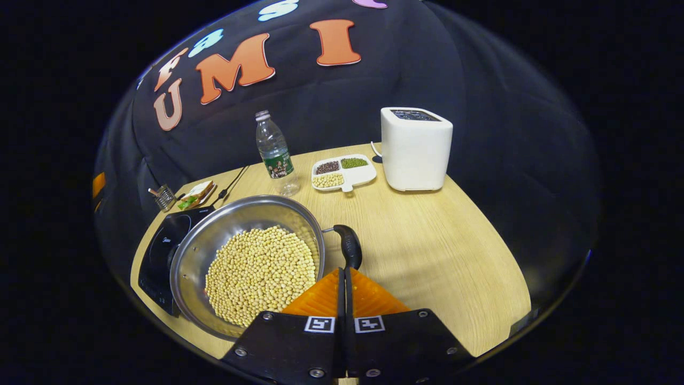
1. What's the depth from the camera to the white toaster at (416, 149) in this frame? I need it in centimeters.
26 centimeters
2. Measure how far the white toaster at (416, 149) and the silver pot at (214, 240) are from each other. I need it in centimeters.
41 centimeters
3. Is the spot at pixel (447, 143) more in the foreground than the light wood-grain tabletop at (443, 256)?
no
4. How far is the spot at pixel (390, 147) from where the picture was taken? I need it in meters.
0.29 meters
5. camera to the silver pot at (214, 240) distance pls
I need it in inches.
9 inches
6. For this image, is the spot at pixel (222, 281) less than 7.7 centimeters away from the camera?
no
